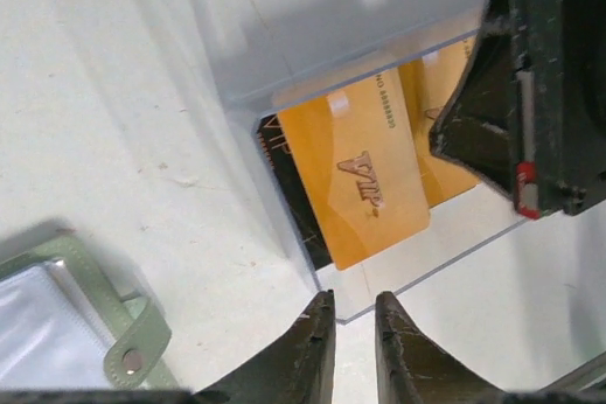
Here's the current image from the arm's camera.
### Does the orange-gold credit card located at (349, 136) measure wider than 3 centimetres across? Answer yes or no.
Yes

